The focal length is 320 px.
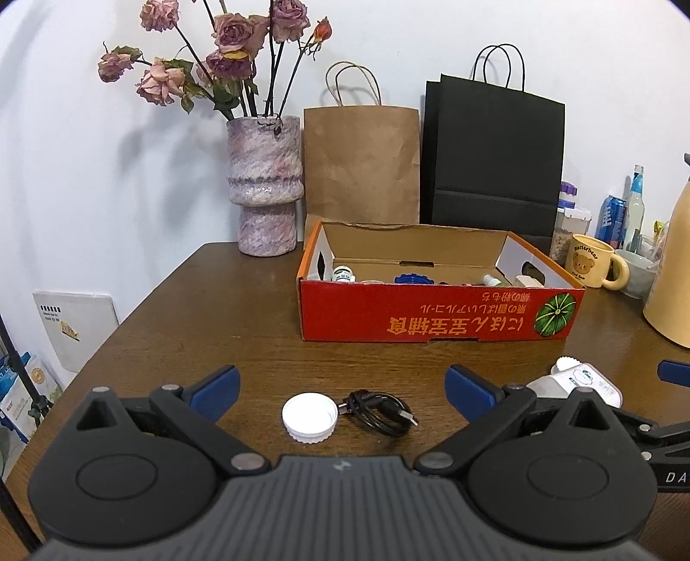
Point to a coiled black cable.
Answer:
(381, 414)

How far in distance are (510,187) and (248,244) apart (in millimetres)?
478

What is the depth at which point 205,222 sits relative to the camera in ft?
2.124

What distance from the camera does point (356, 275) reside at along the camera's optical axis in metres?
0.491

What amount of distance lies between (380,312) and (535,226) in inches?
16.02

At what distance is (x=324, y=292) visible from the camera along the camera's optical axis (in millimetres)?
305

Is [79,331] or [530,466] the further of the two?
[79,331]

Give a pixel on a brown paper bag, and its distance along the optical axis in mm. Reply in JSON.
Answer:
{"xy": [361, 164], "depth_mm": 531}

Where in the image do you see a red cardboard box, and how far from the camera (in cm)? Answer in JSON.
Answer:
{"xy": [435, 314], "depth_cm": 31.5}

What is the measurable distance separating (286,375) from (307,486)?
0.245m

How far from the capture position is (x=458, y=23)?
1.475 ft

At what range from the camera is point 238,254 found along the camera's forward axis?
0.570m

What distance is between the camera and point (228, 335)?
0.341 m

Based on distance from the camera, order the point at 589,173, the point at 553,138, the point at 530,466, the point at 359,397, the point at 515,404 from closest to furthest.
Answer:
the point at 530,466, the point at 515,404, the point at 359,397, the point at 553,138, the point at 589,173

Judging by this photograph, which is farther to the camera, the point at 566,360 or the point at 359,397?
the point at 566,360

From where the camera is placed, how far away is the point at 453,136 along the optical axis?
1.525 ft

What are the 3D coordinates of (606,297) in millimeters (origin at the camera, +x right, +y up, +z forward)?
(477, -17, 438)

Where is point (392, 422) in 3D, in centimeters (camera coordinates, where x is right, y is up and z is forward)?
(3.7, -10.2, 22.9)

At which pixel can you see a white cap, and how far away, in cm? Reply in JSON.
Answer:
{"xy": [309, 418], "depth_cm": 22.2}

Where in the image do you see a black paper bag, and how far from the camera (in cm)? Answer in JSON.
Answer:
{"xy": [491, 159], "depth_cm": 47.6}

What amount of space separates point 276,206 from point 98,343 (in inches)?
30.21

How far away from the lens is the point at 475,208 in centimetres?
51.1
